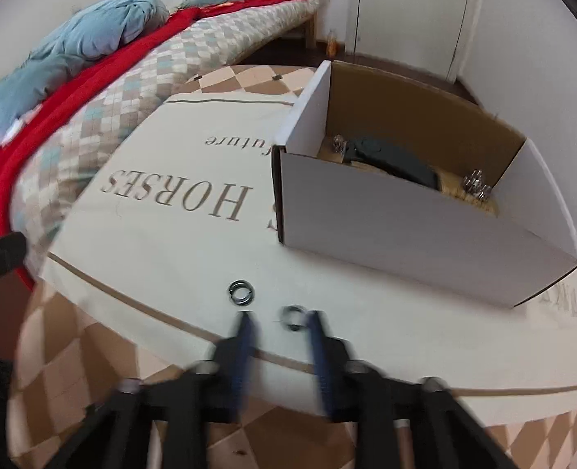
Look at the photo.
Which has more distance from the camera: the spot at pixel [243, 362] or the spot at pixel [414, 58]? the spot at pixel [414, 58]
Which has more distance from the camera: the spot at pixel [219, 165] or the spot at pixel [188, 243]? the spot at pixel [219, 165]
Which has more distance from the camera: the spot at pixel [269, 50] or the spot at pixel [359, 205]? the spot at pixel [269, 50]
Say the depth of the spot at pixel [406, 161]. 118 mm
